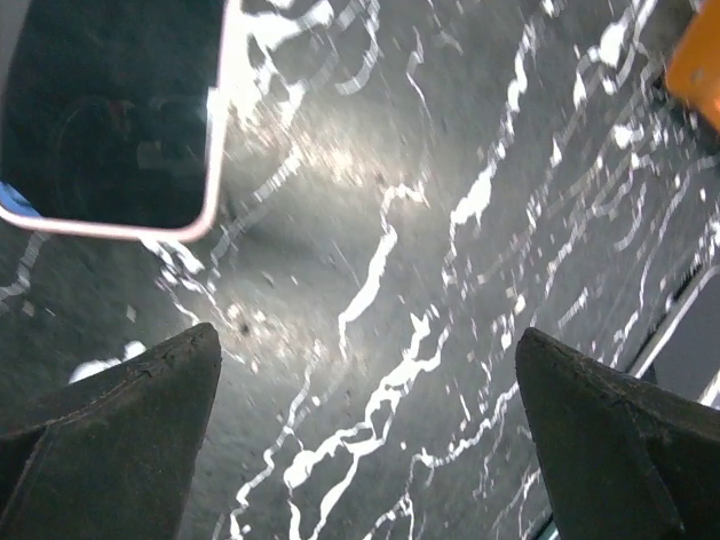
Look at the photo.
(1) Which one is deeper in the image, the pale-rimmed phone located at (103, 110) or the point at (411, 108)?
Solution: Of the point at (411, 108) and the pale-rimmed phone located at (103, 110), the one with the larger depth is the point at (411, 108).
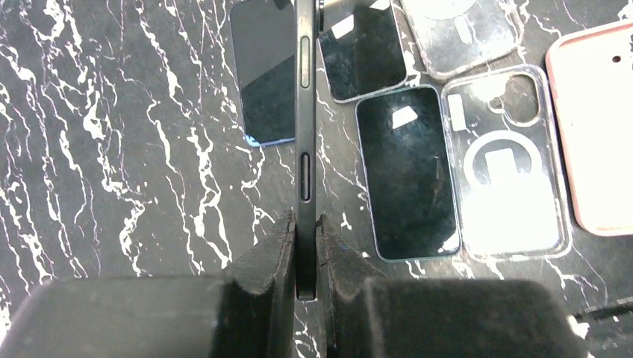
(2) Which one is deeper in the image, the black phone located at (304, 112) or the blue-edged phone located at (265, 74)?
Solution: Of the blue-edged phone located at (265, 74) and the black phone located at (304, 112), the one with the larger depth is the blue-edged phone.
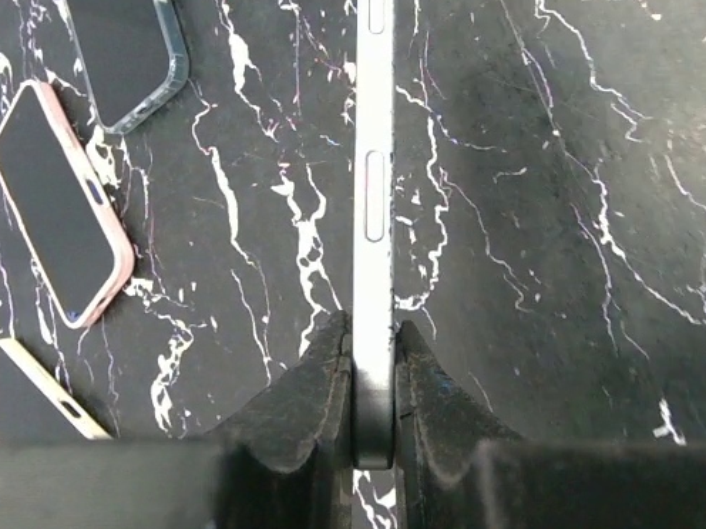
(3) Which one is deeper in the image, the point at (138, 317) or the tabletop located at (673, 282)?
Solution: Of the tabletop located at (673, 282) and the point at (138, 317), the one with the larger depth is the point at (138, 317).
